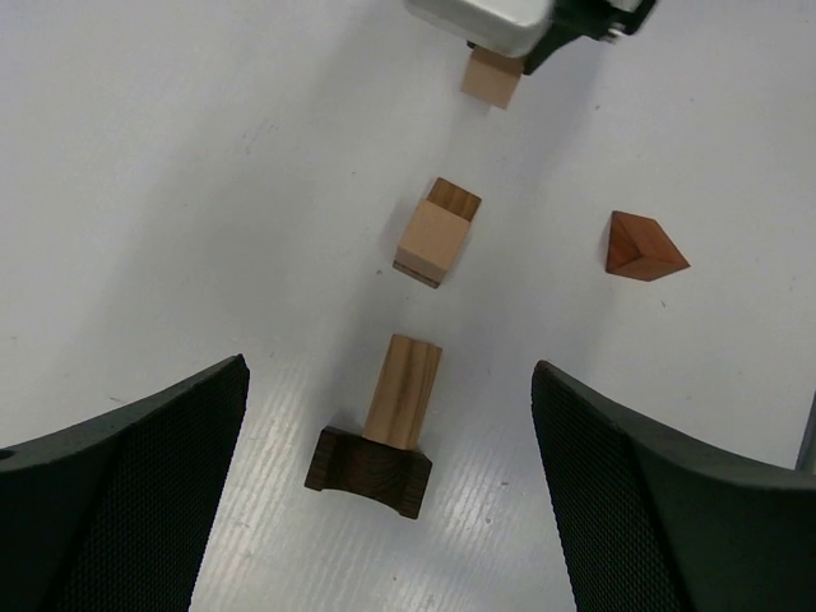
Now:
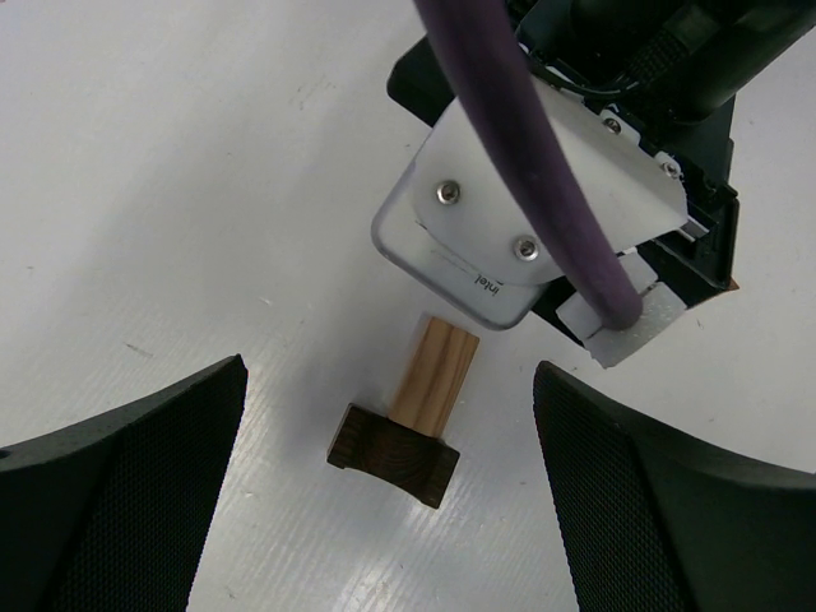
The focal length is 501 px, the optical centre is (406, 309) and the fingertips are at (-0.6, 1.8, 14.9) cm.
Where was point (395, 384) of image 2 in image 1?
[368, 403]
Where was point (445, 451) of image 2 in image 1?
[415, 462]
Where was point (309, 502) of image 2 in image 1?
[297, 528]
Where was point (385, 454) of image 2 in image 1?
[363, 471]
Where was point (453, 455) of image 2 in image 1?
[423, 465]
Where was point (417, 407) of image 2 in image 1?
[388, 422]
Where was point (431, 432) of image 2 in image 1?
[405, 445]
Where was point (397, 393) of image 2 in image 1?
[369, 411]
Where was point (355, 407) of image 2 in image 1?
[326, 430]
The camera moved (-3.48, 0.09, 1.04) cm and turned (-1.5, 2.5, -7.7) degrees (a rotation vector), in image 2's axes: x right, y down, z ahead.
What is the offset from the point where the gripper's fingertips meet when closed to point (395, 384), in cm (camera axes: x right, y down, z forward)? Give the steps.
Same point in image 1: (368, 403)
Lens distortion: small
Without the rotation = (368, 403) rotated by (1.5, -2.5, 7.7) degrees = (335, 383)
Parallax in x = 335 - 395 = -60 px
Pixels from centre = 335 - 406 = -71 px
Depth = (focal length · move right - pixels from centre · move ahead) / parallax = (501 · (-3.48) - (-71) · 1.04) / (-60) = (-1743.48 - (-73.84)) / (-60) = -1669.64 / (-60) = 27.8 cm
Right of the camera = (x - centre x) · depth / focal length = (395 - 406) · 27.8 / 501 = -0.6 cm
Down from the camera = (y - centre y) · depth / focal length = (384 - 309) · 27.8 / 501 = 4.2 cm
From the fingertips = (right, down, depth) - fingertips = (-0.6, 4.2, 27.8) - (-0.6, 1.8, 14.9) = (0.0, 2.4, 12.9) cm
Would the fingertips close on that exact spot? no
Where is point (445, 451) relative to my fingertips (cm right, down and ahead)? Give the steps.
Same point in image 1: (415, 462)
Lens distortion: small
Without the rotation = (415, 462) rotated by (1.5, -2.5, 7.7) degrees = (374, 446)
Parallax in x = 374 - 445 = -71 px
Pixels from centre = 374 - 406 = -32 px
Depth = (focal length · move right - pixels from centre · move ahead) / parallax = (501 · (-3.48) - (-32) · 1.04) / (-71) = (-1743.48 - (-33.28)) / (-71) = -1710.2 / (-71) = 24.1 cm
Right of the camera = (x - centre x) · depth / focal length = (445 - 406) · 24.1 / 501 = 1.9 cm
Down from the camera = (y - centre y) · depth / focal length = (451 - 309) · 24.1 / 501 = 6.8 cm
From the fingertips = (right, down, depth) - fingertips = (1.9, 6.8, 24.1) - (-0.6, 1.8, 14.9) = (2.5, 5.0, 9.2) cm
Would the fingertips close on that exact spot? no
